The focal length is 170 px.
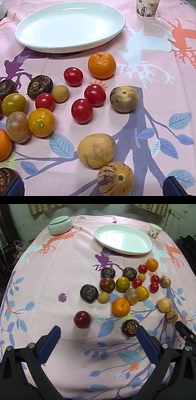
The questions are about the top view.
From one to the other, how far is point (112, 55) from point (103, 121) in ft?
0.502

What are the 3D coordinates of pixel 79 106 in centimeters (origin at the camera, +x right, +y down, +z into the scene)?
(-2.5, 1.1, 23.1)

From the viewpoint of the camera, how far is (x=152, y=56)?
1.107ft

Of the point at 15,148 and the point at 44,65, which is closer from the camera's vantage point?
the point at 15,148

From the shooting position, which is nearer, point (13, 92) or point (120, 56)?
point (13, 92)

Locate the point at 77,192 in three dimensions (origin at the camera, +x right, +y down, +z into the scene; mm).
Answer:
(-25, 111, 182)

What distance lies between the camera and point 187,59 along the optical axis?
13.15 inches

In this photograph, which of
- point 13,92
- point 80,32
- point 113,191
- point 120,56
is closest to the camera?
point 113,191

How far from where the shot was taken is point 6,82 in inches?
10.81

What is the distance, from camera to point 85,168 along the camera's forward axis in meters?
0.203

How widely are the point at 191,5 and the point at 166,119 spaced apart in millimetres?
597

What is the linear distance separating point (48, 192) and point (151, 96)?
21.0cm

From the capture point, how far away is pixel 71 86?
0.289 m

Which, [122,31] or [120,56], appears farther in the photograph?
[122,31]

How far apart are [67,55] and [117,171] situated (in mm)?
247

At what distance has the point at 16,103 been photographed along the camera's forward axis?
9.14 inches

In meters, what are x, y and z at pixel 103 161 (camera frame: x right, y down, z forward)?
(0.006, 0.068, 0.180)

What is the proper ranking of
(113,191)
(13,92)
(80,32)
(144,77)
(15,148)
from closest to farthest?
(113,191) < (15,148) < (13,92) < (144,77) < (80,32)

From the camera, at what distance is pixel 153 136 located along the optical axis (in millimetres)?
231

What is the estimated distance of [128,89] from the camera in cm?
24.9

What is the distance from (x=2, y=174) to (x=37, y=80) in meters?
0.153

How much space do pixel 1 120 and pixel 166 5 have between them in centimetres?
60.4

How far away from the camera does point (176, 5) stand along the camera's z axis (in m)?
0.527
